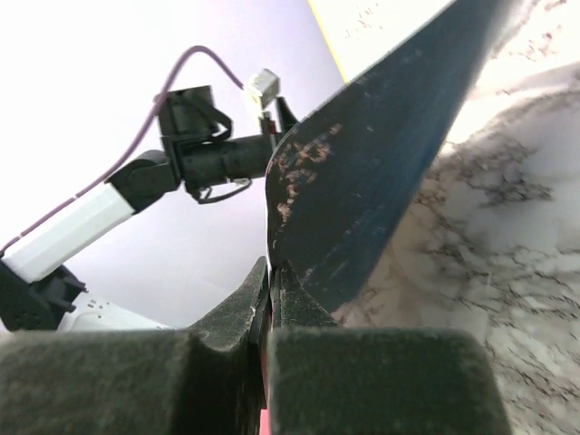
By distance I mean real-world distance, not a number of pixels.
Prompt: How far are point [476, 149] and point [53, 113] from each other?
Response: 0.772 m.

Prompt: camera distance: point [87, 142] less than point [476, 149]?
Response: No.

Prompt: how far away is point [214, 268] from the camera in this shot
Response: 0.858 m.

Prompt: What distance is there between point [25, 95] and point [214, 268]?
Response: 0.521 m.

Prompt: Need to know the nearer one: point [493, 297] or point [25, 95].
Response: Point [493, 297].

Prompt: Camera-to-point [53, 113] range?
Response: 0.712 m.

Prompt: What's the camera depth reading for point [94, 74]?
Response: 0.719 m.

